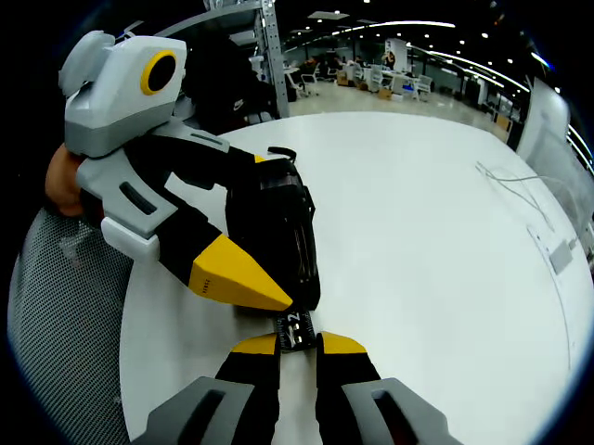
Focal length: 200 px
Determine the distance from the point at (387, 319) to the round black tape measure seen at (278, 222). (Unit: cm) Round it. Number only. 10
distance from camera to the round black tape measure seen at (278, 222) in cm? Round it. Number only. 9
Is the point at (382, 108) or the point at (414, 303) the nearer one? point at (414, 303)
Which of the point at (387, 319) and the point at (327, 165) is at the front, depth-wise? point at (387, 319)
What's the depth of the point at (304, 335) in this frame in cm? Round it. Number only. 11
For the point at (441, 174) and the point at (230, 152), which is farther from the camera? point at (441, 174)
